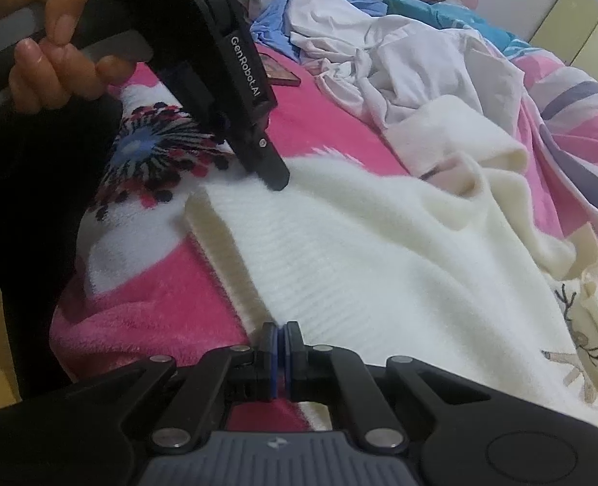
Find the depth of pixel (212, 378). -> Roughly 8.0 cm
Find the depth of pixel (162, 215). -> Roughly 19.3 cm
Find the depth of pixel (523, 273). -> Roughly 30.6 cm
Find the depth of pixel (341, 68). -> Roughly 45.1 cm
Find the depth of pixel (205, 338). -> Roughly 15.1 cm
